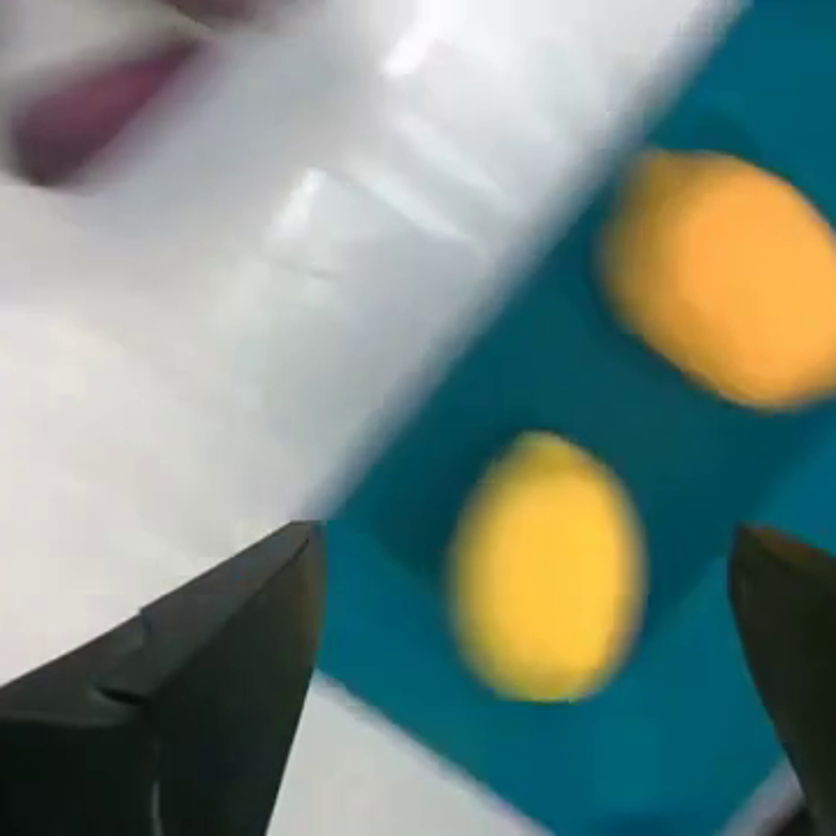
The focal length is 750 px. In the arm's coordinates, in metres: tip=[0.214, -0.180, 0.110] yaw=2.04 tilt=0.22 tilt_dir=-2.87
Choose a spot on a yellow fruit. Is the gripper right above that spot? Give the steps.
Yellow fruit: pixel (546, 544)
Going straight down, the gripper lands at: (479, 432)
Offset right in the picture ≈ 0.013 m
Offset up in the picture ≈ -0.020 m
Picture right, in the arm's axes = (cos(yaw), sin(yaw)) = (cos(2.04), sin(2.04)) = (-0.452, 0.892)
Picture up, in the arm's axes = (-sin(yaw), cos(yaw)) = (-0.892, -0.452)
Move = offset right × picture right + offset up × picture up = 0.013 × (-0.452, 0.892) + (-0.020) × (-0.892, -0.452) = (0.012, 0.021) m
Target = tip + move = (0.214, -0.180) + (0.012, 0.021) = (0.226, -0.159) m
Distance to move = √(0.012² + 0.021²) = 0.024 m
Lined up (within 0.02 m)? 0.024 ≥ 0.02, so no
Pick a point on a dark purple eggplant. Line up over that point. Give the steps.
Dark purple eggplant: pixel (73, 119)
Going straight down, the gripper lands at: (479, 432)
Offset right in the picture ≈ -0.102 m
Offset up in the picture ≈ 0.081 m
Picture right, in the arm's axes = (cos(yaw), sin(yaw)) = (cos(2.04), sin(2.04)) = (-0.452, 0.892)
Picture up, in the arm's axes = (-sin(yaw), cos(yaw)) = (-0.892, -0.452)
Move = offset right × picture right + offset up × picture up = -0.102 × (-0.452, 0.892) + 0.081 × (-0.892, -0.452) = (-0.026, -0.128) m
Target = tip + move = (0.214, -0.180) + (-0.026, -0.128) = (0.188, -0.308) m
Distance to move = √((-0.026)² + (-0.128)²) = 0.131 m
Lined up before the move (within 0.02 m)? 0.131 ≥ 0.02, so no
